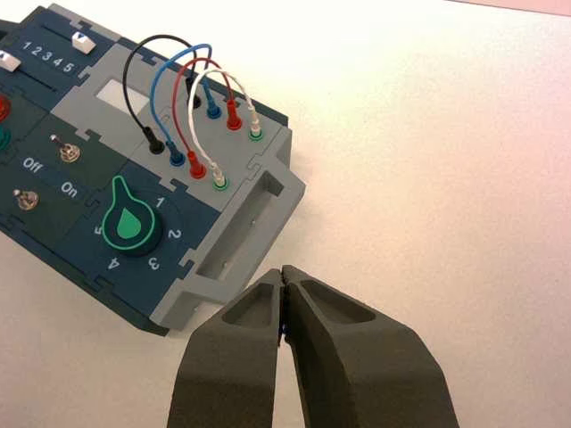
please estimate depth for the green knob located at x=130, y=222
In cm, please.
28.5 cm

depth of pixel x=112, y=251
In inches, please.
11.7 in

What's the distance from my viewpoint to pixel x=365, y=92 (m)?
0.456 m

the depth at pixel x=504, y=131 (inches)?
17.2 in

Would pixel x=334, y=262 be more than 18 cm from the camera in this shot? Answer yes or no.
yes

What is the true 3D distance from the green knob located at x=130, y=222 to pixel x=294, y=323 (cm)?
20.8 cm

